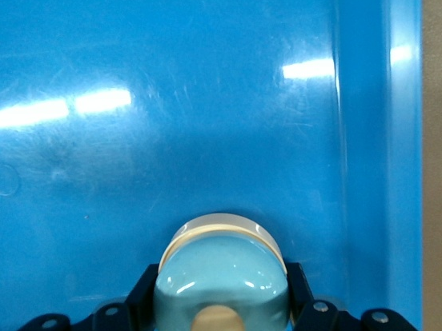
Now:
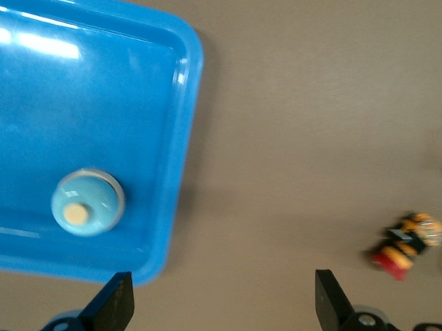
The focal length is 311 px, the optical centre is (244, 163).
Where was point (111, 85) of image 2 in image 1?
[206, 36]
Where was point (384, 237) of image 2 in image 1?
out of view
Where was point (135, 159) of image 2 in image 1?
[287, 172]
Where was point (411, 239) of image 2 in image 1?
out of view
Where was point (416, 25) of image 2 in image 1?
out of view
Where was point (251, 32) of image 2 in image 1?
out of view
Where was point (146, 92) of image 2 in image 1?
[277, 28]
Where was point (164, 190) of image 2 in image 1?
[385, 220]
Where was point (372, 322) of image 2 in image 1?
on the gripper
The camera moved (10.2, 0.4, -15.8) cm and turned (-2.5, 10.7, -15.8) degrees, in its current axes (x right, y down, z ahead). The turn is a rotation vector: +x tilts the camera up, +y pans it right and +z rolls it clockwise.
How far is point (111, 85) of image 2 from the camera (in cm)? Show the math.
Same point in image 1: (206, 36)
Lens distortion: small
With the camera's turn undone = (206, 36) rotated by (2.5, -10.7, 15.8) degrees = (185, 2)
Disparity in y = 2 - 85 = -83 px
Pixels from centre = 2 - 163 = -161 px
Depth = (focal length * move down - pixels from centre * move ahead) / disparity = (311 * 0.4 - (-161) * (-15.8)) / (-83) = (124.4 - 2543.8) / (-83) = -2419.4 / (-83) = 29.1 cm
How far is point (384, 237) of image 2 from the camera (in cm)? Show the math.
Same point in image 1: out of view, so can't triangulate
Estimated depth: about 36.4 cm
